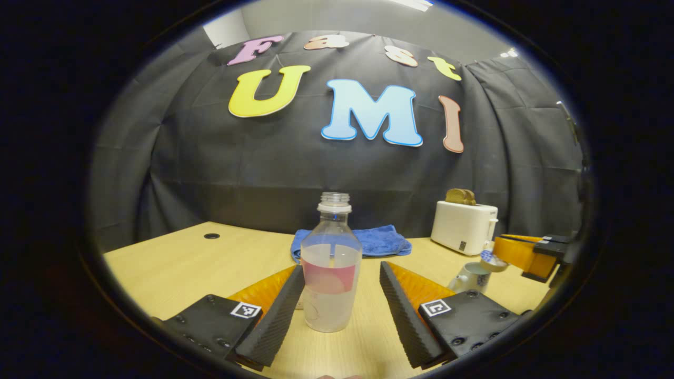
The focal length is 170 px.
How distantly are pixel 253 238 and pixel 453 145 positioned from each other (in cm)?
92.0

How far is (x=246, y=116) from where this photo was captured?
0.546 m

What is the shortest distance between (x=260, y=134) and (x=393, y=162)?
50.9 cm

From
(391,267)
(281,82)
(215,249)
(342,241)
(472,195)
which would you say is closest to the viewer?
(391,267)

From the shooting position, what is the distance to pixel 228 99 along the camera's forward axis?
1.761ft

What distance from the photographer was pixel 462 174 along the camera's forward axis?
0.613 metres

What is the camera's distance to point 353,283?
0.152m

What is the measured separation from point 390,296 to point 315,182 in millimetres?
505

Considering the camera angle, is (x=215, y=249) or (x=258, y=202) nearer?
(x=215, y=249)

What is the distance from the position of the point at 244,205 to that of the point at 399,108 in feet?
2.450

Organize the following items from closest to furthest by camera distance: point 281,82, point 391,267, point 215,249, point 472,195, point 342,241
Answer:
1. point 391,267
2. point 342,241
3. point 215,249
4. point 472,195
5. point 281,82

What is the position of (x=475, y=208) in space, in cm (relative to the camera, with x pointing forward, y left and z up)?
(37.0, -40.9, -5.4)

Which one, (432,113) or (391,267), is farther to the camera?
(432,113)

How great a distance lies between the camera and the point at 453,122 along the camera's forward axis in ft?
1.958

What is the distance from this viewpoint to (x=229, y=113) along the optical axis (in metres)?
0.539

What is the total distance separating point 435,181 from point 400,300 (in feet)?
2.110

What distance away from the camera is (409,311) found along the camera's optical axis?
0.201 feet

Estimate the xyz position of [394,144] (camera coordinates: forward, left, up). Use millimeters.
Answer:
(572, -210, 199)

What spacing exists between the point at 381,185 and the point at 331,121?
316mm

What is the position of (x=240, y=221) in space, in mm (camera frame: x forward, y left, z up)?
(584, 385, -135)

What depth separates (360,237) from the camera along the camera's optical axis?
0.526 m

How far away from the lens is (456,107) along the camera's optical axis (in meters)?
0.601
